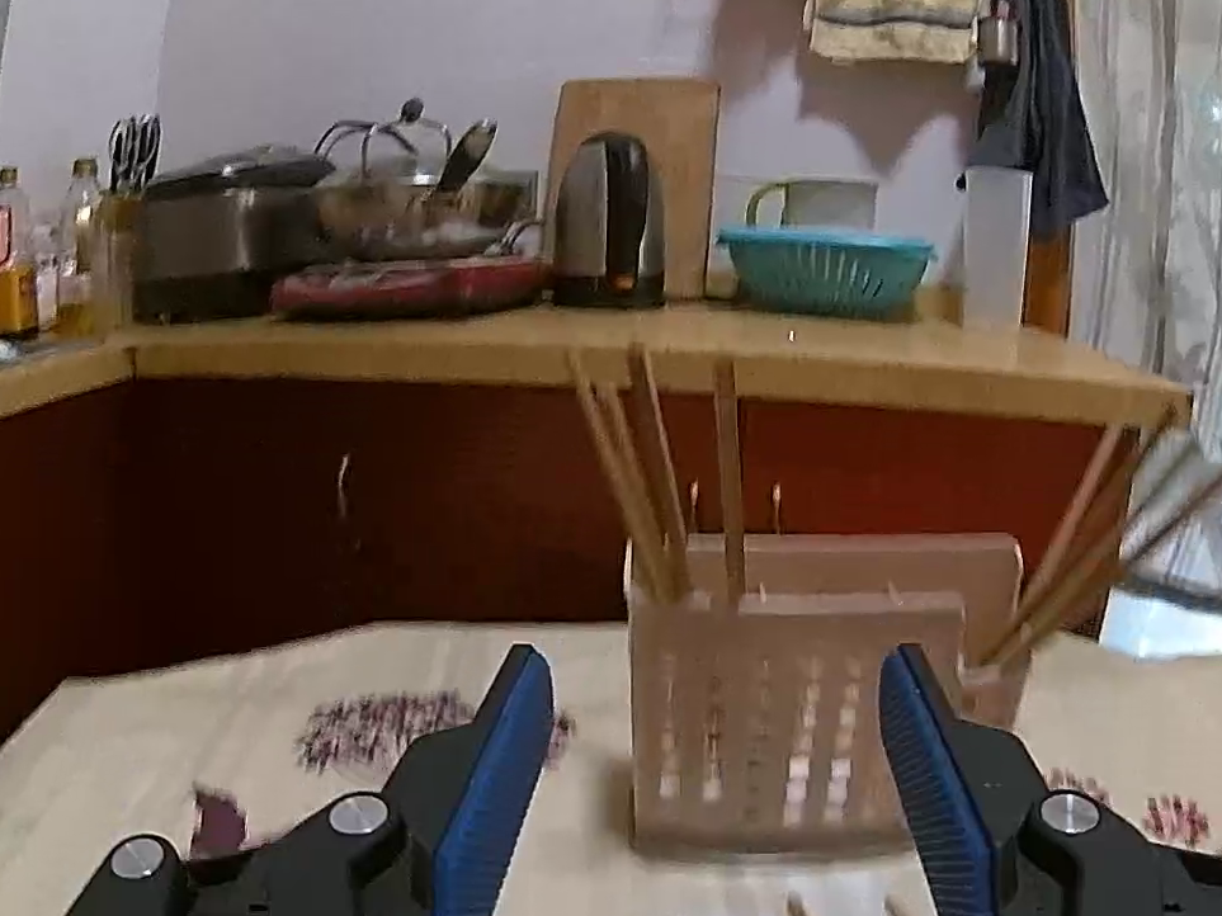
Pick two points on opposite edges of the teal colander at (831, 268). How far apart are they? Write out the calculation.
True size ~ 24.6 cm
Opposite edges: (733, 226), (910, 303)
Size in pixels = sqrt((910 - 733)**2 + (303 - 226)**2) = 193 px
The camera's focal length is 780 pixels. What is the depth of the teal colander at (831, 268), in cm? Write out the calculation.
Distance = focal length * true size / size in pixels = 780 * 24.6 / 193 = 99.4 cm
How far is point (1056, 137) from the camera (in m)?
0.987
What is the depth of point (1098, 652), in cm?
55.4
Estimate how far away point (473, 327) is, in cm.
76.6
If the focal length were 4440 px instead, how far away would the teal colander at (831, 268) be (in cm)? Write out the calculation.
Distance = focal length * true size / size in pixels = 4440 * 24.6 / 193 = 565.9 cm
